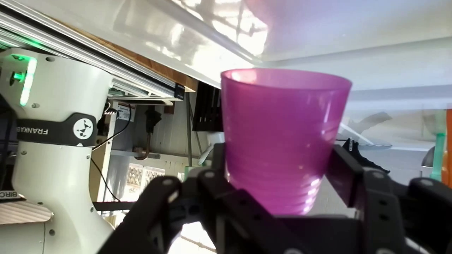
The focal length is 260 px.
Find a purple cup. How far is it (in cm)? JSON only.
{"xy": [283, 104], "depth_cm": 12.4}
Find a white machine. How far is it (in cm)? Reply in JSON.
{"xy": [54, 87], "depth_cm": 42.4}
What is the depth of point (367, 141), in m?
0.785
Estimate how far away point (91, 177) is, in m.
1.428
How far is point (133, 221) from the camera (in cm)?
9.0
